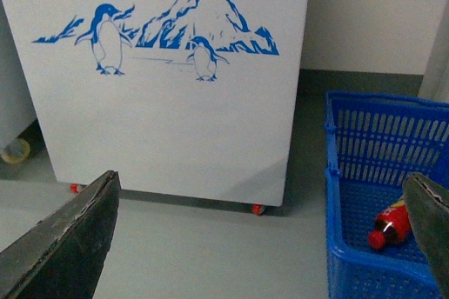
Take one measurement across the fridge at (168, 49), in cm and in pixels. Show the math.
Physical size ≈ 52.7 cm
Edges: (17, 49), (300, 49)
Size in the image = 300 - 17 = 283 px
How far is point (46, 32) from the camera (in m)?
0.625
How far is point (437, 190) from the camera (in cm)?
8.8
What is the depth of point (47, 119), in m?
0.724
